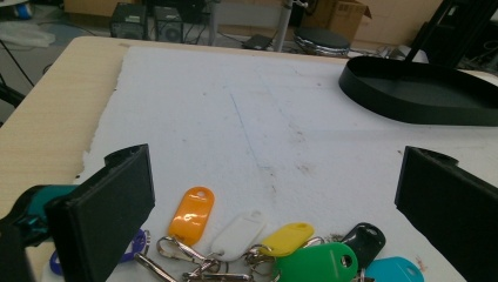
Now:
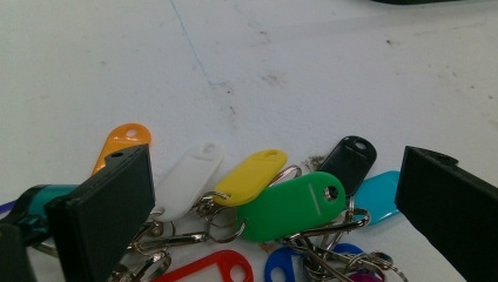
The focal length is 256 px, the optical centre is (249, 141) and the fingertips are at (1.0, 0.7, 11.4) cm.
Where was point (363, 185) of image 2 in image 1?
[373, 263]
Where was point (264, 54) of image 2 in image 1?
[300, 149]
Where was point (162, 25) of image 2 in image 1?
[226, 118]
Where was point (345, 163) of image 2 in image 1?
[359, 244]
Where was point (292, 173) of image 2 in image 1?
[317, 242]
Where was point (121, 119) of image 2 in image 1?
[194, 182]
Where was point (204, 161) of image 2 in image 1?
[253, 223]
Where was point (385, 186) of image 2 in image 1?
[392, 268]
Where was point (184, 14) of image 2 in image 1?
[243, 112]
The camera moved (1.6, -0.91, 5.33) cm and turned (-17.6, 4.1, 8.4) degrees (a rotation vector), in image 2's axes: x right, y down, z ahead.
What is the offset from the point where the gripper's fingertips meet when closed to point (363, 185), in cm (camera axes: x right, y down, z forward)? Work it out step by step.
Same point in image 1: (373, 263)
Lens distortion: small
Without the rotation = (373, 263) rotated by (17.6, -4.1, -8.4) degrees = (352, 159)
Shift in y = 159 - 185 = -26 px
Pixels from centre = 159 - 141 = 18 px
Depth = (focal length * move down - pixels from centre * move ahead) / shift = (256 * (-0.91) - 18 * 5.33) / (-26) = (-232.96 - 95.94) / (-26) = -328.9 / (-26) = 12.6 cm
Right of the camera = (x - centre x) * depth / focal length = (363 - 249) * 12.6 / 256 = 5.6 cm
Down from the camera = (y - centre y) * depth / focal length = (185 - 141) * 12.6 / 256 = 2.2 cm
Offset = (right, down, depth) - fingertips = (5.6, 2.2, 12.6) - (1.0, 0.7, 11.4) = (4.6, 1.5, 1.2) cm
Would the fingertips close on that exact spot? maybe
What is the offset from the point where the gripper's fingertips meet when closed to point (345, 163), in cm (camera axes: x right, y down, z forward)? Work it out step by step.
Same point in image 1: (359, 244)
Lens distortion: small
Without the rotation = (359, 244) rotated by (17.6, -4.1, -8.4) degrees = (339, 145)
Shift in y = 145 - 163 = -18 px
Pixels from centre = 145 - 141 = 4 px
Depth = (focal length * move down - pixels from centre * move ahead) / shift = (256 * (-0.91) - 4 * 5.33) / (-18) = (-232.96 - 21.32) / (-18) = -254.28 / (-18) = 14.1 cm
Right of the camera = (x - centre x) * depth / focal length = (345 - 249) * 14.1 / 256 = 5.3 cm
Down from the camera = (y - centre y) * depth / focal length = (163 - 141) * 14.1 / 256 = 1.2 cm
Offset = (right, down, depth) - fingertips = (5.3, 1.2, 14.1) - (1.0, 0.7, 11.4) = (4.3, 0.5, 2.7) cm
Would the fingertips close on that exact spot? no
